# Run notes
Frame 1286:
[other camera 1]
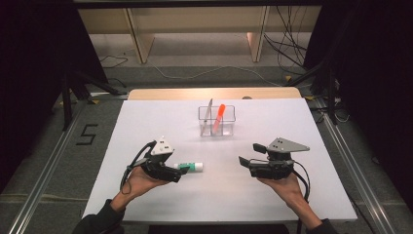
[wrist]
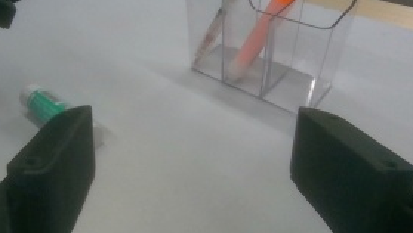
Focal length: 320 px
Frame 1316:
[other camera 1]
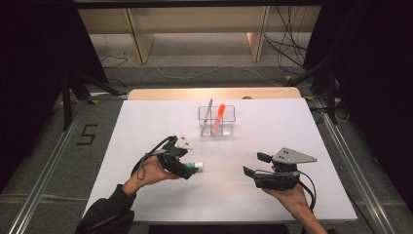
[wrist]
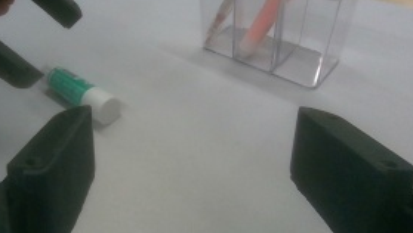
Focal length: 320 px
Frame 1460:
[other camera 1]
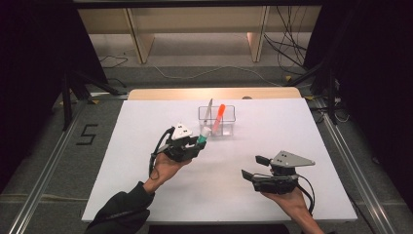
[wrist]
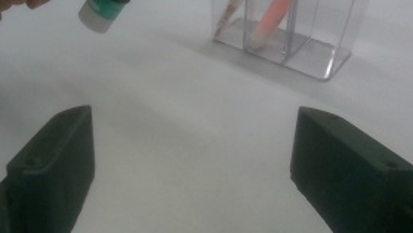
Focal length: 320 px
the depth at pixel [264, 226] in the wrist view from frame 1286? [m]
around 0.217m
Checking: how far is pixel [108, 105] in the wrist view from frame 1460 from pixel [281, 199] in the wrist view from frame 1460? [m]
around 0.163m
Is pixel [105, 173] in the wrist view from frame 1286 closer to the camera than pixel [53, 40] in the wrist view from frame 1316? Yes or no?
yes
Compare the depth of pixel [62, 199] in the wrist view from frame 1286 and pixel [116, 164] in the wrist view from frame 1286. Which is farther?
pixel [116, 164] in the wrist view from frame 1286
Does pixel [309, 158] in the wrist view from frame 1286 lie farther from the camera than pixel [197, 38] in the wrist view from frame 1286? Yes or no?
no
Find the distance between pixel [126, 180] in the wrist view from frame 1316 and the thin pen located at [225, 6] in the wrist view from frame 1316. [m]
around 0.178m
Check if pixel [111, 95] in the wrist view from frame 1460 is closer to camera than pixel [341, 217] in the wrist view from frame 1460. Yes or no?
no
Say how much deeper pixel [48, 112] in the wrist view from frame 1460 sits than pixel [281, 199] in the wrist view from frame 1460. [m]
around 0.059m
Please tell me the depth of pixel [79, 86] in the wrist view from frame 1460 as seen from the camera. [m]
around 0.301m
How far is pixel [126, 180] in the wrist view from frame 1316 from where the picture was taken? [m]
around 0.233m
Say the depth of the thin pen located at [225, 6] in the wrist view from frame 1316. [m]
around 0.295m
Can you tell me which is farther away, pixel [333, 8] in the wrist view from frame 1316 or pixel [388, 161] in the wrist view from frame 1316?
pixel [333, 8] in the wrist view from frame 1316
